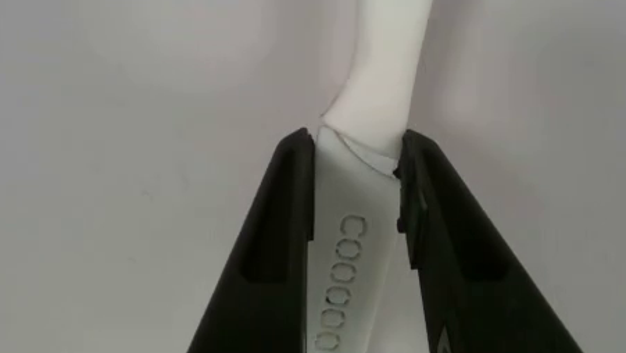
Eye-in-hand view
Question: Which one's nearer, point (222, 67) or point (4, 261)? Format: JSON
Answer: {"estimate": "point (222, 67)"}

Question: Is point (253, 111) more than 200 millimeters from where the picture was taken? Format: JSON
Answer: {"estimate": false}

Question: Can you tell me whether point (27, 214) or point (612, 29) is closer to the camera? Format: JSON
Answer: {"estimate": "point (612, 29)"}

